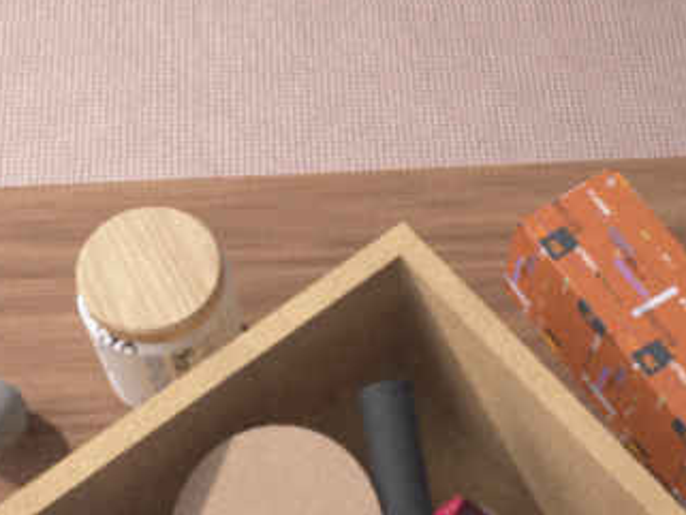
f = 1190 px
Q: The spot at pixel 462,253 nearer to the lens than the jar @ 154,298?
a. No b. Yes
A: a
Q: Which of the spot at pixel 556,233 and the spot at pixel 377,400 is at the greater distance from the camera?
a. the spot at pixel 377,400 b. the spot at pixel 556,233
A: b
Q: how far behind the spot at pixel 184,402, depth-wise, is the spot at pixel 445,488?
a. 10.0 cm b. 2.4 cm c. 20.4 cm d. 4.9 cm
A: a
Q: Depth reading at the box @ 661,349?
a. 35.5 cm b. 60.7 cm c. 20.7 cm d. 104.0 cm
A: b
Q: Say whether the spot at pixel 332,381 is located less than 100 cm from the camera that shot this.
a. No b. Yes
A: b
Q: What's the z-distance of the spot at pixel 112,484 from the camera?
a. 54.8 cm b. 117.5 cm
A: a
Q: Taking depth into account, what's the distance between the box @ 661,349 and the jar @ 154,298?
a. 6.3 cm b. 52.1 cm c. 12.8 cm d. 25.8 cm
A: d
